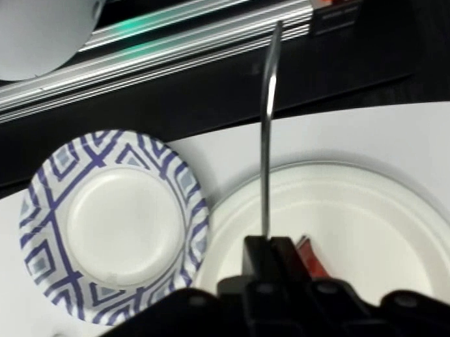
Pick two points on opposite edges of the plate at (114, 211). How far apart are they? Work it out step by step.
Real size ≈ 14.9 cm
Edges: (27, 269), (195, 177)
Size in pixels = √((195 − 27)² + (269 − 177)²) = 192 px
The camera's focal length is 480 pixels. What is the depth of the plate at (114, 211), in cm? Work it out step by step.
Distance = focal length × real size / size in pixels = 480 × 14.9 / 192 = 37.2 cm
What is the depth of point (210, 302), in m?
0.122
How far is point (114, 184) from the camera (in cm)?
40.3
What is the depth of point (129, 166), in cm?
39.9
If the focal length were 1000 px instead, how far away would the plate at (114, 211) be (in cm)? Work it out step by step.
Distance = focal length × real size / size in pixels = 1000 × 14.9 / 192 = 77.6 cm
